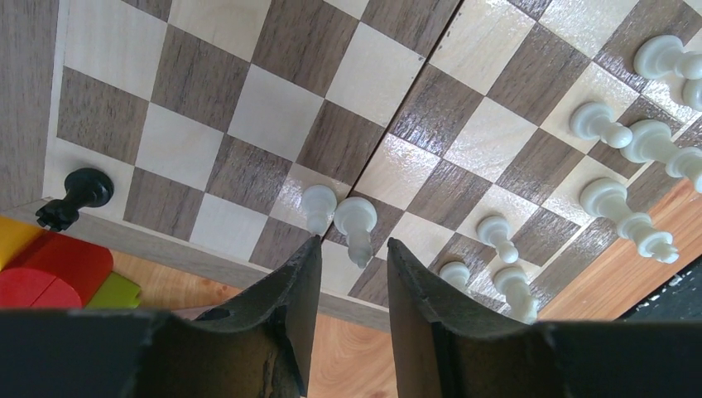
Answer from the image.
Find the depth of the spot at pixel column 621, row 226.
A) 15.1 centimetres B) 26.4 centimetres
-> A)
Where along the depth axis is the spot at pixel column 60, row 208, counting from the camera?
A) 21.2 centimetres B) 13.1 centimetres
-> B)
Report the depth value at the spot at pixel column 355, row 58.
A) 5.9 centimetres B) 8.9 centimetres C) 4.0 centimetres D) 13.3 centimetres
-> D)
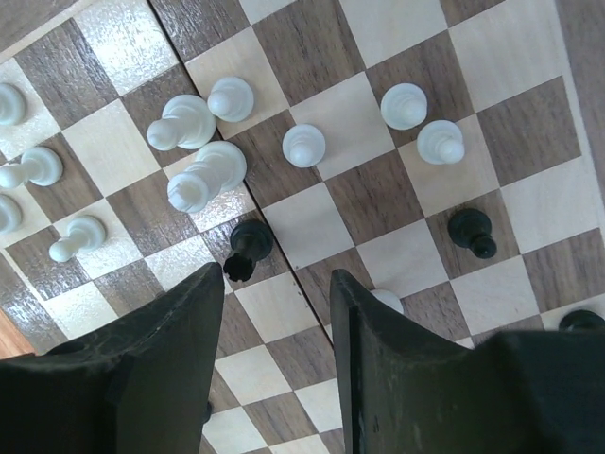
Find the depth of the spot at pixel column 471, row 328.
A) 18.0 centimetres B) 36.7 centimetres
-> A)
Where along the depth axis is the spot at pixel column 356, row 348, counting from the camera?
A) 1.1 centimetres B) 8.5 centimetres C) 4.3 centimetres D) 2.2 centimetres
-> B)
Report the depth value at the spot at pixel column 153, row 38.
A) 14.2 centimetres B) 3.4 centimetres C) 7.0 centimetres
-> A)
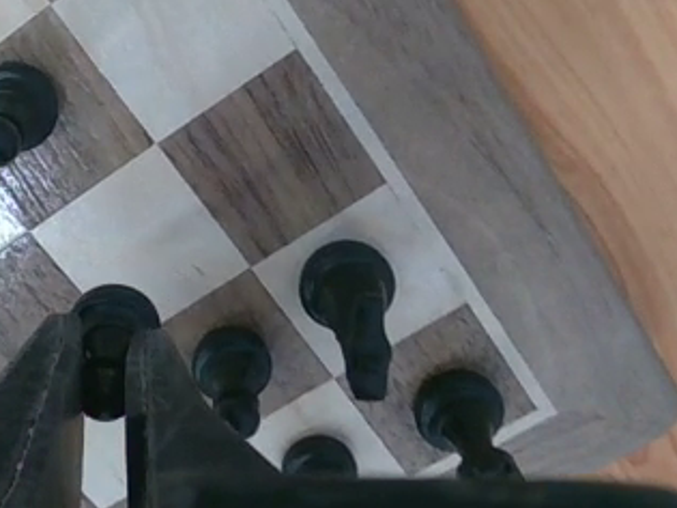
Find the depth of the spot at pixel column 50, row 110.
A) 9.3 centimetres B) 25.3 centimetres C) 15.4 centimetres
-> C)
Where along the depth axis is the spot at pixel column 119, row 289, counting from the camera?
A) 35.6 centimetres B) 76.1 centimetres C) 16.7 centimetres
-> C)
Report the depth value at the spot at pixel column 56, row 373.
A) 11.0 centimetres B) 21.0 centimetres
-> A)
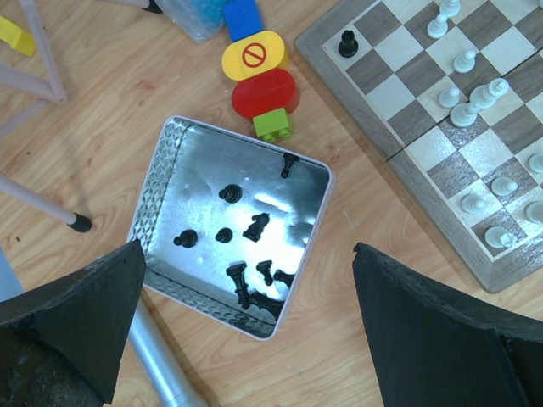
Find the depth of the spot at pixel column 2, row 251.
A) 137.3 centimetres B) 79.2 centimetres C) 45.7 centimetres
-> C)
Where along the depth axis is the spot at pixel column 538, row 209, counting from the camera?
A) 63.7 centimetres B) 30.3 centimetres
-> B)
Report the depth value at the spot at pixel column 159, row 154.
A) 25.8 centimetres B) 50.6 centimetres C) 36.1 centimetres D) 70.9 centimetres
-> C)
